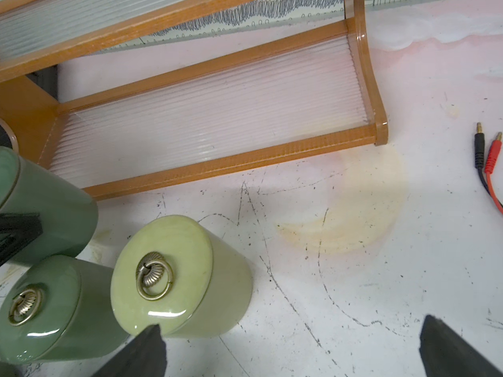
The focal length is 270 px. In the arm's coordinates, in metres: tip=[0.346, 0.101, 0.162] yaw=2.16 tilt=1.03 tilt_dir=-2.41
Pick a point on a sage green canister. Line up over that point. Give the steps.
Sage green canister: pixel (56, 322)
Going straight down, the gripper lands at: (332, 351)
Gap right in the picture ≈ -0.198 m
Gap up in the picture ≈ 0.015 m
Picture right, in the arm's axes = (cos(yaw), sin(yaw)) = (cos(2.16), sin(2.16)) = (-0.556, 0.831)
Picture up, in the arm's axes = (-sin(yaw), cos(yaw)) = (-0.831, -0.556)
Move = gap right × picture right + gap up × picture up = -0.198 × (-0.556, 0.831) + 0.015 × (-0.831, -0.556) = (0.098, -0.173) m
New position = tip + move = (0.346, 0.101) + (0.098, -0.173) = (0.444, -0.072) m
Distance to move = √(0.098² + (-0.173)²) = 0.199 m
Lined up before the move (within 0.02 m)? 0.199 ≥ 0.02, so no
